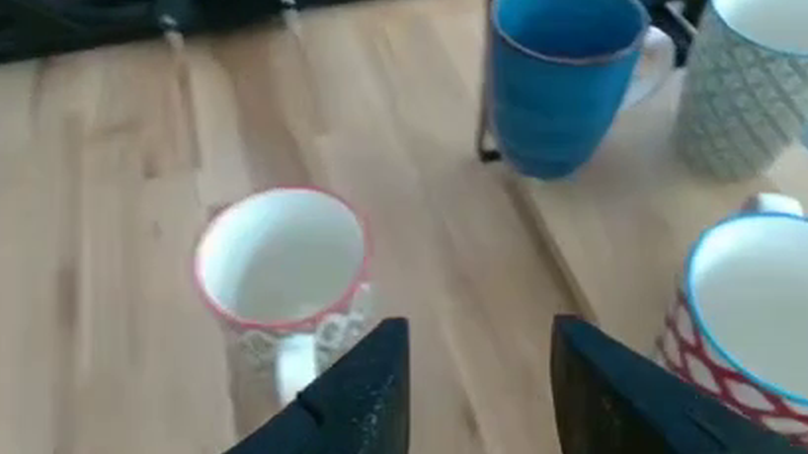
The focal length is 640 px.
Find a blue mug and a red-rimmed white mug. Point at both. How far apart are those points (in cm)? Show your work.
Blue mug: pixel (565, 18), depth ≈ 38.5 cm
Red-rimmed white mug: pixel (285, 243), depth ≈ 34.3 cm
Gap across the image ≈ 20.9 cm
Depth gap = 38.5 - 34.3 = 4.2 cm
Total distance = √(gap across the image² + depth gap²) = √(20.9² + 4.2²) = 21.3 cm
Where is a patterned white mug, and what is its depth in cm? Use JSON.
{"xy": [791, 48], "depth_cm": 37.1}
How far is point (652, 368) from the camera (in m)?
0.084
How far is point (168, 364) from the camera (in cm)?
38.5
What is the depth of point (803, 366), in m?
0.220
